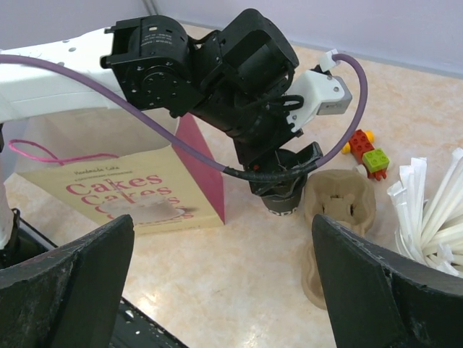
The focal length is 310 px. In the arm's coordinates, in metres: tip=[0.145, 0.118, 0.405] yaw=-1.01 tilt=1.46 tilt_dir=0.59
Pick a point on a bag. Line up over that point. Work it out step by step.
Bag: pixel (142, 179)
Spot straight below the gripper: (280, 333)
Offset right in the image ≈ -0.152 m
Offset up in the image ≈ 0.159 m
Image right, in the arm's axes = (cos(yaw), sin(yaw)) = (cos(-1.01), sin(-1.01)) = (0.532, -0.847)
Image up, in the arm's axes = (-sin(yaw), cos(yaw)) = (0.847, 0.532)
Move = offset right × image right + offset up × image up = -0.152 × (0.532, -0.847) + 0.159 × (0.847, 0.532) = (0.054, 0.213) m
New position = tip + move = (0.145, 0.118) + (0.054, 0.213) = (0.199, 0.331) m
Distance to move = √(0.054² + 0.213²) = 0.220 m
Lined up to begin with (within 0.02 m)? 0.220 ≥ 0.02, so no
